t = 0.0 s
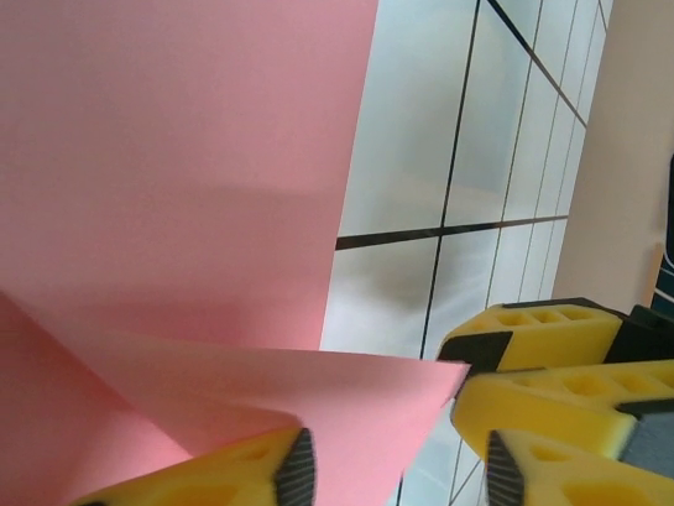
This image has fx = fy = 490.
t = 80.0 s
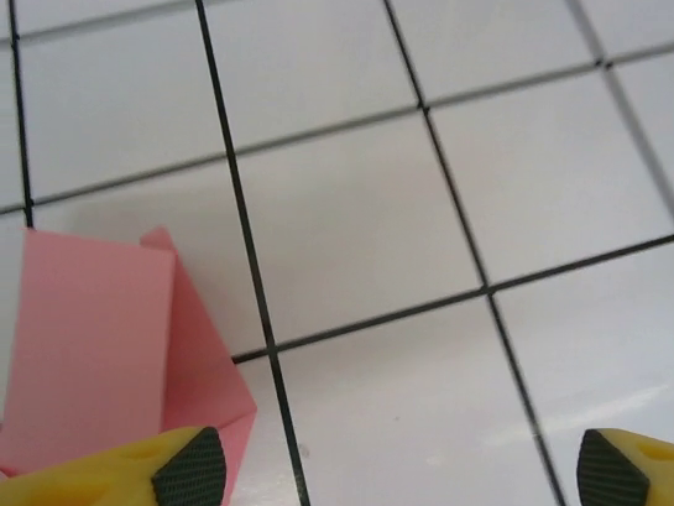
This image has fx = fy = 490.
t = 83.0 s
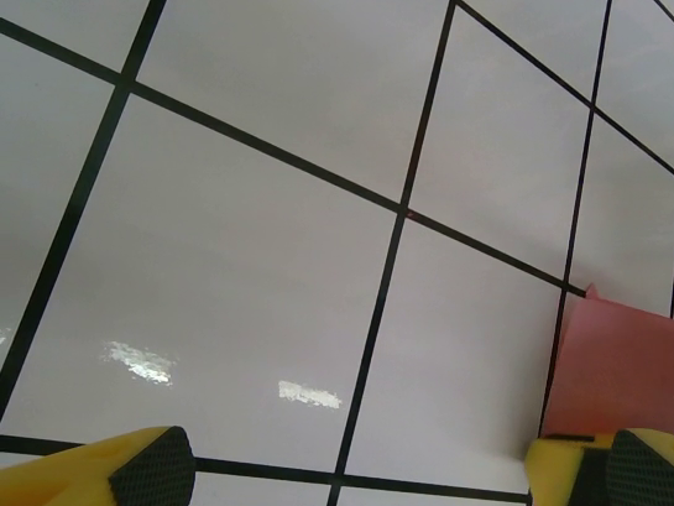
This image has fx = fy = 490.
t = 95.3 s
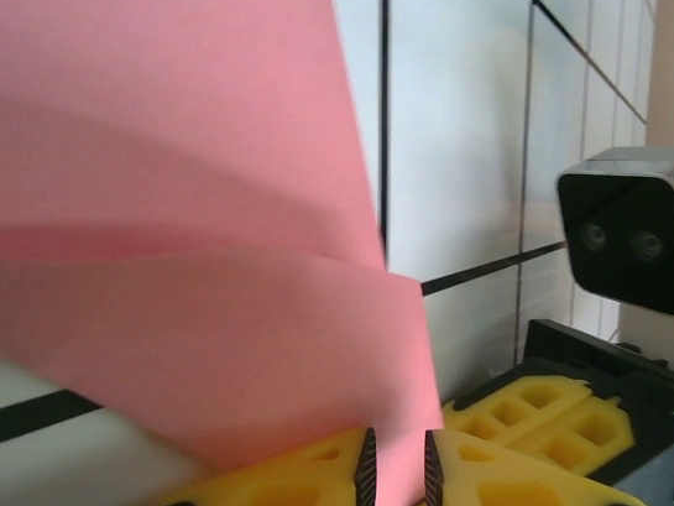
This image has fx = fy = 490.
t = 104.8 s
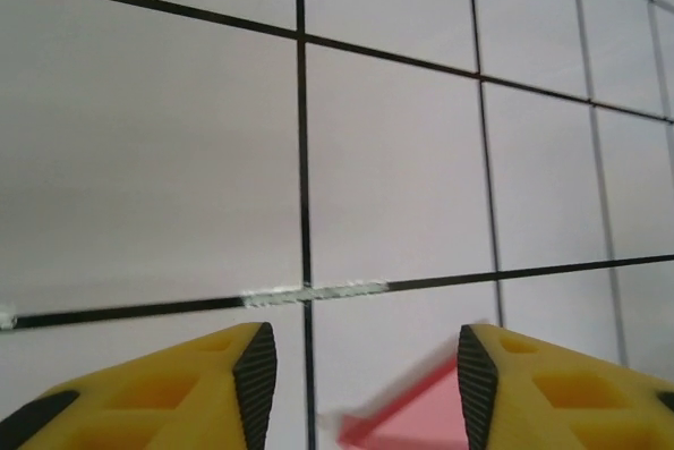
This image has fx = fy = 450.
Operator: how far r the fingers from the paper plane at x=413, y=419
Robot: 106 millimetres
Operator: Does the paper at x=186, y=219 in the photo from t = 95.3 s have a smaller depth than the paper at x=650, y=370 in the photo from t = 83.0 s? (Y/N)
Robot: Y
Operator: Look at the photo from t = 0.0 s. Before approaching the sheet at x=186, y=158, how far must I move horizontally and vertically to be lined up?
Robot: Left: 40 millimetres and up: 51 millimetres
